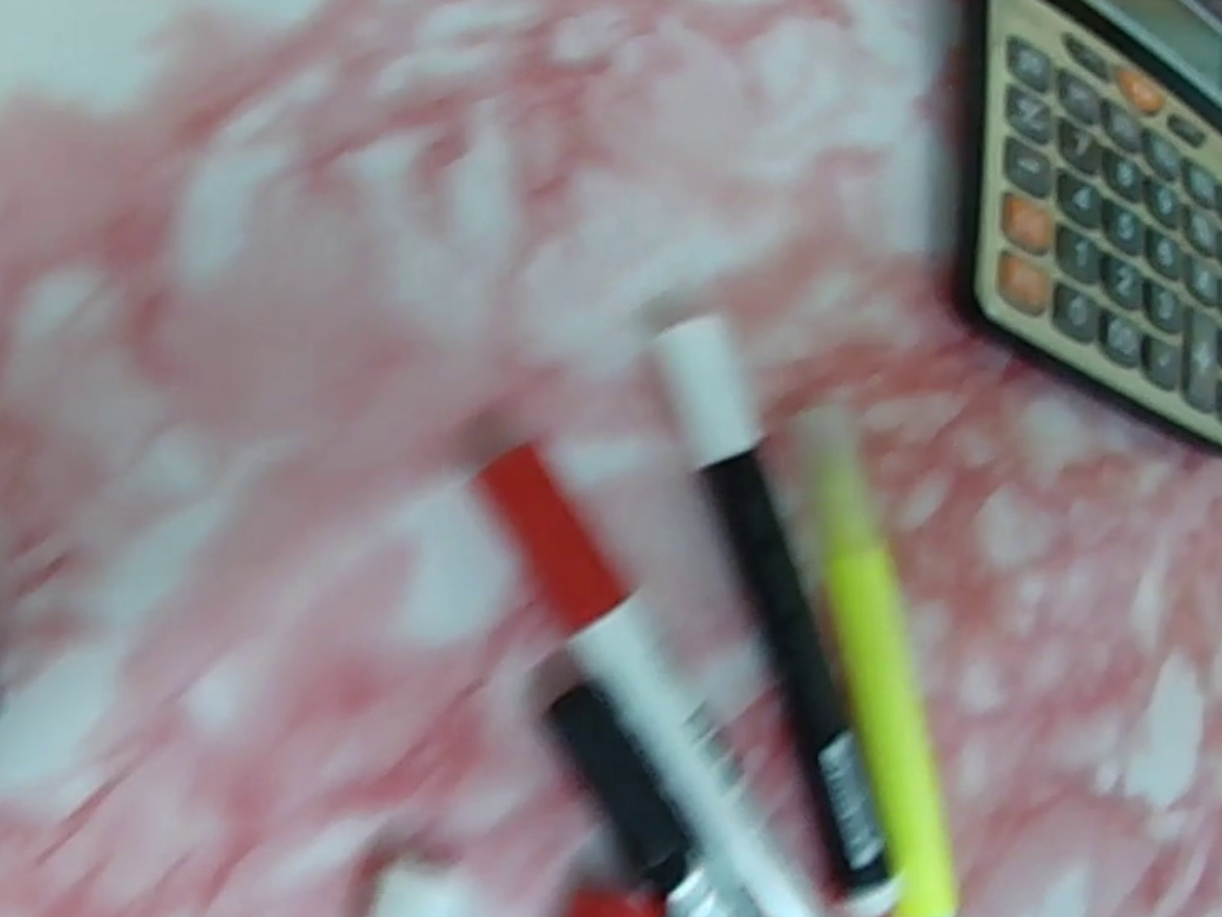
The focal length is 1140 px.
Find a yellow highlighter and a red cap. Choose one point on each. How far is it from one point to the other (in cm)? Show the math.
Yellow highlighter: at (856, 553), depth ≈ 25.1 cm
Red cap: at (551, 534), depth ≈ 23.1 cm
Difference in the image plane ≈ 7.3 cm
Depth difference = 25.1 - 23.1 = 2.0 cm
Total distance = √(difference in the image plane² + depth difference²) = √(7.3² + 2.0²) = 7.6 cm
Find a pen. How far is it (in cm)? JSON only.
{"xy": [700, 361], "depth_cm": 24.8}
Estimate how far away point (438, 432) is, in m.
0.239
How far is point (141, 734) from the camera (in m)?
0.206
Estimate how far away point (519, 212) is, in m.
0.256
